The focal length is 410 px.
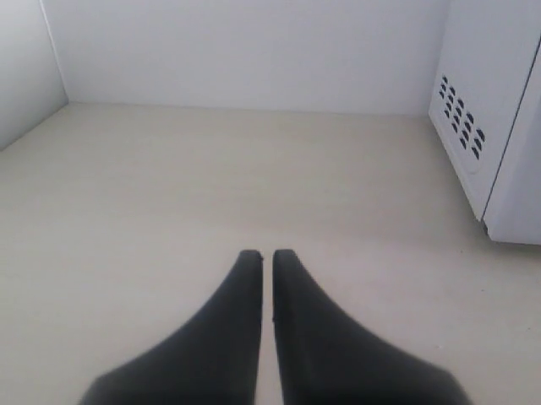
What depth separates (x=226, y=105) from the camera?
70.1cm

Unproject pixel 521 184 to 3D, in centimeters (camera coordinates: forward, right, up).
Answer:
(31.5, 19.0, 0.0)

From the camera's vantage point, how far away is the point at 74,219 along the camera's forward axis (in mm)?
449

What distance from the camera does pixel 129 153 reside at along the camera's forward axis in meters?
0.574

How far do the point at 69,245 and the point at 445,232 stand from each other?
0.376 m

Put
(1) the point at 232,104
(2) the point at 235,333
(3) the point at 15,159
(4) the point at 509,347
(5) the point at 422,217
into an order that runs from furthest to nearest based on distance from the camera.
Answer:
(1) the point at 232,104
(3) the point at 15,159
(5) the point at 422,217
(4) the point at 509,347
(2) the point at 235,333

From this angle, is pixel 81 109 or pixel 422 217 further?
pixel 81 109

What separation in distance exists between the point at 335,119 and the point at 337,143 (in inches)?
3.19

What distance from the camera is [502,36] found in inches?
14.64

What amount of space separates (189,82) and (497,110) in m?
0.471

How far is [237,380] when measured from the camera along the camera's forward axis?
0.064 m

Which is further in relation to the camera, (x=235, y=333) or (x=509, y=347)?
(x=509, y=347)

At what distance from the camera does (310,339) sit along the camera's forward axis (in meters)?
0.068

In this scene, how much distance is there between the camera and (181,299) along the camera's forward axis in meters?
0.354

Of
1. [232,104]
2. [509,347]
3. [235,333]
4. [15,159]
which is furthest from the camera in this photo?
[232,104]

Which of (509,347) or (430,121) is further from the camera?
(430,121)

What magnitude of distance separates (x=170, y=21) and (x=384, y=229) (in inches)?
17.68

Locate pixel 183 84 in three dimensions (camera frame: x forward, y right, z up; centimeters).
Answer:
(69.3, -14.2, 16.5)

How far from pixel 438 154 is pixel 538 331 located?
288 millimetres

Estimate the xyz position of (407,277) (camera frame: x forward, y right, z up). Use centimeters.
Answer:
(37.2, 12.4, -8.3)

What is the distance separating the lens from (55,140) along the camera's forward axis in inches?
23.94

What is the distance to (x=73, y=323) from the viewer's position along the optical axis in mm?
335

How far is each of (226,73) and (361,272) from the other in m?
0.418
